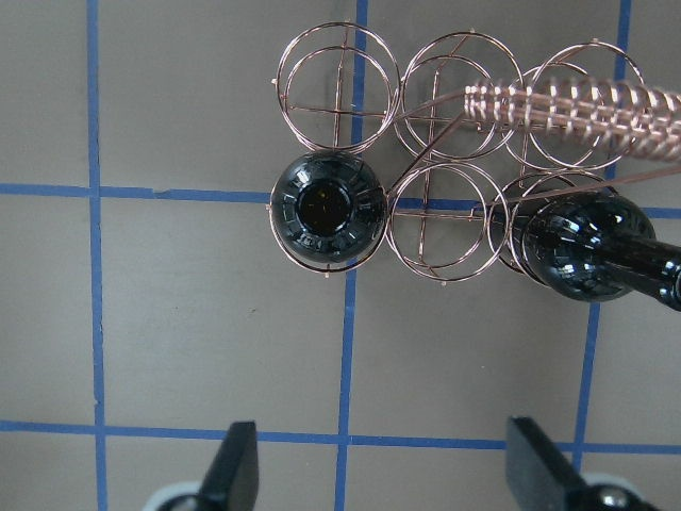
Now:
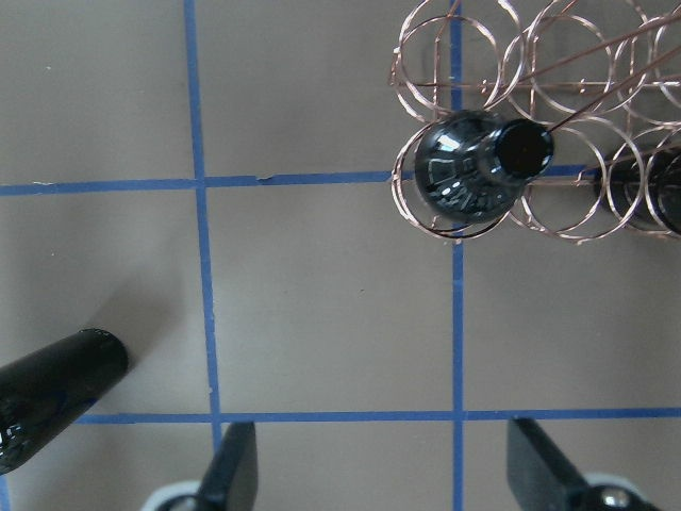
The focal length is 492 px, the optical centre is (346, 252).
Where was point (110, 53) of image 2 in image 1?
[7, 53]
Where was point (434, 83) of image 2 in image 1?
[335, 110]
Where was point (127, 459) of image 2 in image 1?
[6, 467]
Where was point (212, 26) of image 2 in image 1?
[114, 34]
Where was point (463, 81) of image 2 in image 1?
[364, 110]
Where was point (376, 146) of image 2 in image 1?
[274, 168]
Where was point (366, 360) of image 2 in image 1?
[255, 380]
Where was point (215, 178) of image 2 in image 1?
[110, 188]
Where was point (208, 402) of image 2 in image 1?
[92, 414]
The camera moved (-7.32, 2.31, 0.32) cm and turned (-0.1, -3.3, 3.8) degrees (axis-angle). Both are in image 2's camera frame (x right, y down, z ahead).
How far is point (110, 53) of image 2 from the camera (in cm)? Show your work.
Same point in image 1: (7, 53)
Lens distortion: small
Corrected for the turn = (7, 53) rotated by (0.1, 3.3, -3.8) degrees = (35, 81)
Parallax in x = 35 - 110 = -75 px
Pixels from centre = 35 - 346 = -311 px
Depth = (focal length * move right - pixels from centre * move ahead) / parallax = (492 * (-7.32) - (-311) * 0.32) / (-75) = (-3601.44 - (-99.52)) / (-75) = -3501.92 / (-75) = 46.7 cm
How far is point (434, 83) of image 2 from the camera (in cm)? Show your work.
Same point in image 1: (335, 110)
Lens distortion: small
Corrected for the turn = (335, 110) rotated by (0.1, 3.3, -3.8) degrees = (354, 109)
Parallax in x = 354 - 434 = -80 px
Pixels from centre = 354 - 346 = 8 px
Depth = (focal length * move right - pixels from centre * move ahead) / parallax = (492 * (-7.32) - 8 * 0.32) / (-80) = (-3601.44 - 2.56) / (-80) = -3604 / (-80) = 45.0 cm
